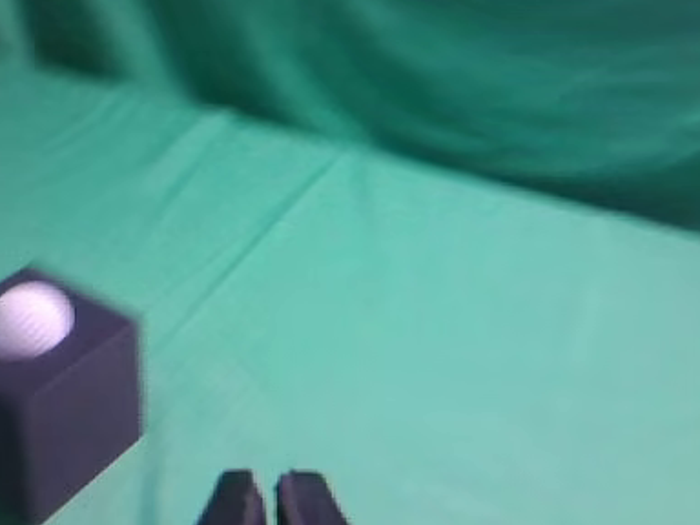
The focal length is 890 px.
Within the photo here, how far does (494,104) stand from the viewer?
75.7cm

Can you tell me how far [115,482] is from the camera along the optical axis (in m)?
0.45

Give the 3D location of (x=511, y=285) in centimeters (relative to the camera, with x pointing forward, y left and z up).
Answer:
(63.7, -11.2, -1.6)

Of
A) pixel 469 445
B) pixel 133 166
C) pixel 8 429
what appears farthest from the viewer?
pixel 133 166

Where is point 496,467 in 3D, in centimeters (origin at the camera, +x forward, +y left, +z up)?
(48.8, -7.8, -11.0)

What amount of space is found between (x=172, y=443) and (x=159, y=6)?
0.52m

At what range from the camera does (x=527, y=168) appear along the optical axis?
774 millimetres

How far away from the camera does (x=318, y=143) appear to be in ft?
2.64

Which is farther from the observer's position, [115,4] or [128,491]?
[115,4]

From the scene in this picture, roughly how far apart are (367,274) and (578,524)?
235mm

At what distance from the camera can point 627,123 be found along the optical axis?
0.72 meters

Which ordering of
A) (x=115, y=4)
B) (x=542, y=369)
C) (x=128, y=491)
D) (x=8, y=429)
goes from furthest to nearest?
(x=115, y=4) → (x=542, y=369) → (x=128, y=491) → (x=8, y=429)

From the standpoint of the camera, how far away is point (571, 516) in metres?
0.47

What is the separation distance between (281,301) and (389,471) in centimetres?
16.2

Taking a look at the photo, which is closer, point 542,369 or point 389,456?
point 389,456

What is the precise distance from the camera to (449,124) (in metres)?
0.78

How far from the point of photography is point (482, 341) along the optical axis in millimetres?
579

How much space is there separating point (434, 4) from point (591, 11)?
122 millimetres

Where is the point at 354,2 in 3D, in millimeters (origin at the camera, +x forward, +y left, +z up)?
(765, -3, 220)

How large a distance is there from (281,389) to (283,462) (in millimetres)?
58

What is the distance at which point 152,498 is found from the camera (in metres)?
0.45

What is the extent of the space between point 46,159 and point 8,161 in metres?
0.03
